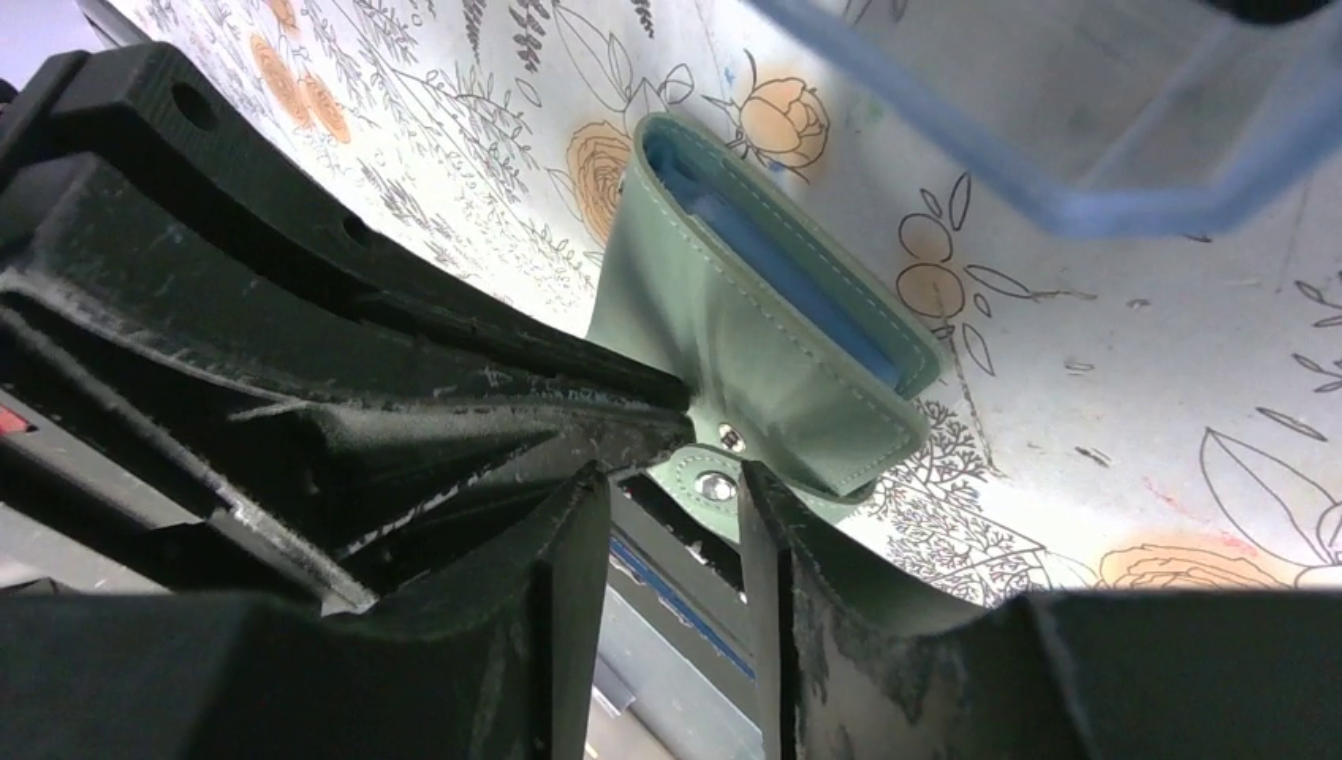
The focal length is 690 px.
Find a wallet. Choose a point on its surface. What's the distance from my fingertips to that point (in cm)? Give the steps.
Where the fingertips would meet: pixel (673, 472), depth ~ 14.9 cm
Wallet: pixel (743, 304), depth ~ 12.8 cm
Ahead = object depth - fingertip depth = 12.8 - 14.9 = -2.1 cm
Right of the fingertips ~ 1.3 cm
Down from the fingertips ~ -3.4 cm
Straight-line distance = sqrt(ahead**2 + right**2 + down**2) = sqrt((-2.1)**2 + 1.3**2 + (-3.4)**2) = 4.2 cm
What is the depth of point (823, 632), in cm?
7.0
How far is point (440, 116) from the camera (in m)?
0.207
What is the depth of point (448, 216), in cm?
24.8
